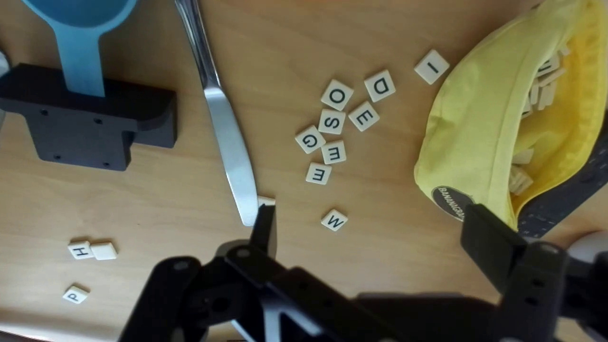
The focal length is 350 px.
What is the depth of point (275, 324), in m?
0.097
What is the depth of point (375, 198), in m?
0.318
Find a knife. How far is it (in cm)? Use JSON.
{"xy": [230, 142], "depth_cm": 27.3}
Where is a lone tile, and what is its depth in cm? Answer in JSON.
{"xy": [334, 221], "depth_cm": 32.9}
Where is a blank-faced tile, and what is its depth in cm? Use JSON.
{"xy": [103, 251], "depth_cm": 33.4}
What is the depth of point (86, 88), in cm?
21.6
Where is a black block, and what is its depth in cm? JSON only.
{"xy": [90, 137], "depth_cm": 21.8}
